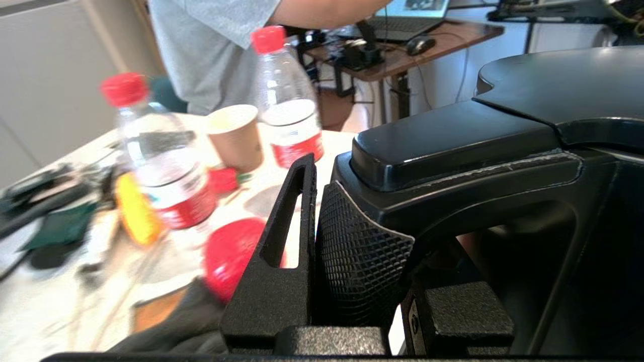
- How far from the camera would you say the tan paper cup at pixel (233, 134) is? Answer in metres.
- About 0.440 metres
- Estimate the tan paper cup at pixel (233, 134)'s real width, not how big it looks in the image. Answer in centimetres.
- About 6.3 centimetres
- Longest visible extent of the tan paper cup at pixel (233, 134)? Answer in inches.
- About 4.0 inches
